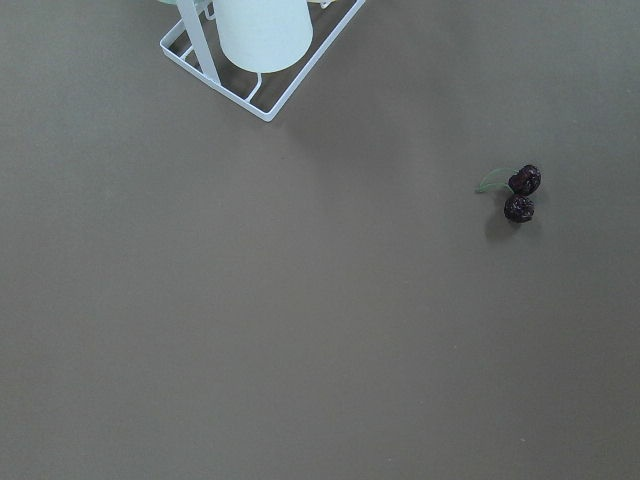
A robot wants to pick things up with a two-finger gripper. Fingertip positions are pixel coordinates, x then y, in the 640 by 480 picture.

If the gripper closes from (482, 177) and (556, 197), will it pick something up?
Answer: Yes

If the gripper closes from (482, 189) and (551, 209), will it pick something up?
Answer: Yes

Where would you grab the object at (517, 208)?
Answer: [[493, 190], [542, 203]]

